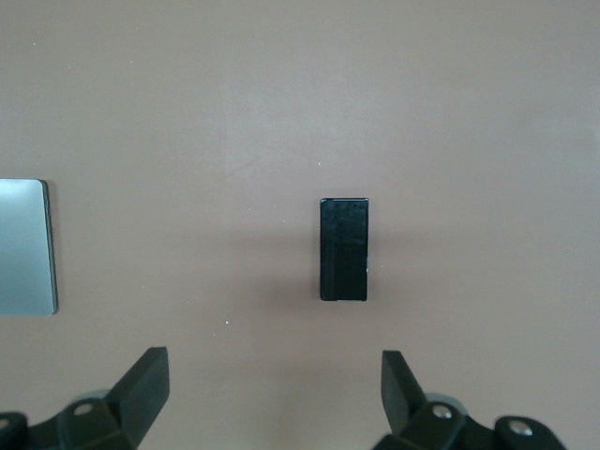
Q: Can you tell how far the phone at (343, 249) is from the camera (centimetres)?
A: 54.3 cm.
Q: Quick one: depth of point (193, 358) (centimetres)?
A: 57.7 cm.
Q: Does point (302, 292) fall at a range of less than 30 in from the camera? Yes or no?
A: Yes.
